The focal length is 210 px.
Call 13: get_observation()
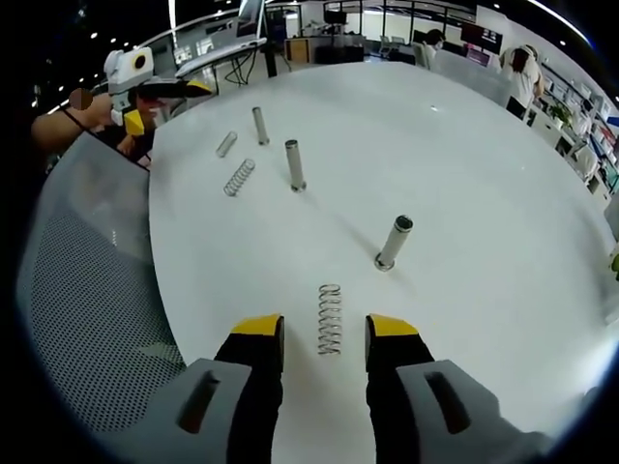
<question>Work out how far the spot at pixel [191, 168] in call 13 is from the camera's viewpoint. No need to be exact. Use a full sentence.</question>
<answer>The camera is separated from the spot at pixel [191, 168] in call 13 by 26 cm.</answer>
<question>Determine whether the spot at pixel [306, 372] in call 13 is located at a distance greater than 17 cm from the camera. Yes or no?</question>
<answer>no</answer>
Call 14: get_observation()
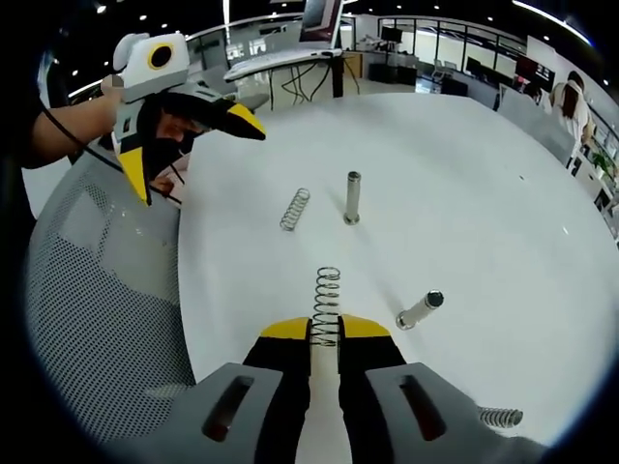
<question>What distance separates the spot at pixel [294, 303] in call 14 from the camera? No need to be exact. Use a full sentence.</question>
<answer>The camera's distance to the spot at pixel [294, 303] in call 14 comes out to 16 cm.</answer>
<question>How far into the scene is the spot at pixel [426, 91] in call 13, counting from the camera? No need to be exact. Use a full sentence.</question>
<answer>Along the camera's viewing axis, the spot at pixel [426, 91] in call 13 is 46 cm out.</answer>
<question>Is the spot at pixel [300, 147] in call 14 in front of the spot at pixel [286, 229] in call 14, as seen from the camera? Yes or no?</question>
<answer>no</answer>
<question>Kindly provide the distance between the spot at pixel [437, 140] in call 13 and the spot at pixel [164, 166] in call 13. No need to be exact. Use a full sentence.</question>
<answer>From the spot at pixel [437, 140] in call 13 to the spot at pixel [164, 166] in call 13 it is 47 cm.</answer>
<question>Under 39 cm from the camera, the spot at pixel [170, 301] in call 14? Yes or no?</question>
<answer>yes</answer>
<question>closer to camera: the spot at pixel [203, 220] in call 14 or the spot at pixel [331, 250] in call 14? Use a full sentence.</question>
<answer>When the spot at pixel [203, 220] in call 14 and the spot at pixel [331, 250] in call 14 are compared by distance to the camera, the closer is the spot at pixel [331, 250] in call 14.</answer>
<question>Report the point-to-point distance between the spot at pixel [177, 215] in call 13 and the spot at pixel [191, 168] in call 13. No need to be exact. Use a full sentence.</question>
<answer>Between the spot at pixel [177, 215] in call 13 and the spot at pixel [191, 168] in call 13, the distance is 10 cm.</answer>
